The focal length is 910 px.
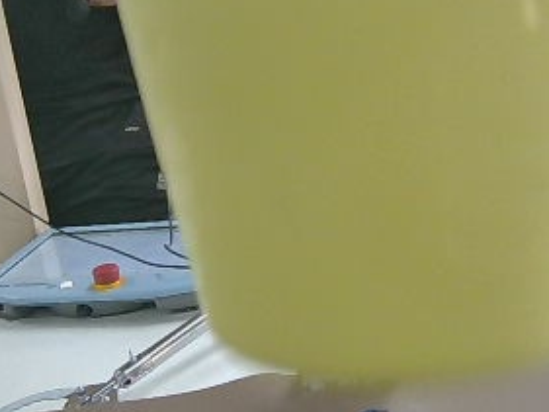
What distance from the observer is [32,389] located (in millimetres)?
868

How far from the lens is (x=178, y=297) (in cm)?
97.8

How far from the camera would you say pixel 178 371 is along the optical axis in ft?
2.821

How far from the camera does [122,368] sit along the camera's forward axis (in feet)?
2.698

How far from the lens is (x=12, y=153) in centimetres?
117.8

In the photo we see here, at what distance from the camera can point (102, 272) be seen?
99.1 cm

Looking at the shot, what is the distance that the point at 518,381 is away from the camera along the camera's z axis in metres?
0.570
